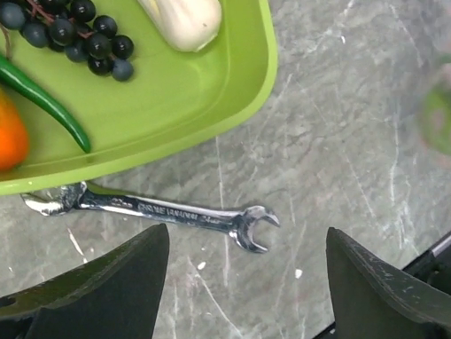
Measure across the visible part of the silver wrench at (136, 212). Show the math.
Actual size ≈ 19.8 cm
Opposite edges: (21, 197), (253, 228)
Size in the image = √((253 − 21)² + (228 − 197)²) = 234 px
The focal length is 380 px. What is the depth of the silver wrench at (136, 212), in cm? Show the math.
Depth = focal length × actual size / size in the image = 380 × 19.8 / 234 = 32.2 cm
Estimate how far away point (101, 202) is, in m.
0.318
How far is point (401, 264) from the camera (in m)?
0.469
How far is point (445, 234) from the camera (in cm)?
50.3
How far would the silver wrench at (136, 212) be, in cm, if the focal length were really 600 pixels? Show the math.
Depth = focal length × actual size / size in the image = 600 × 19.8 / 234 = 50.8 cm
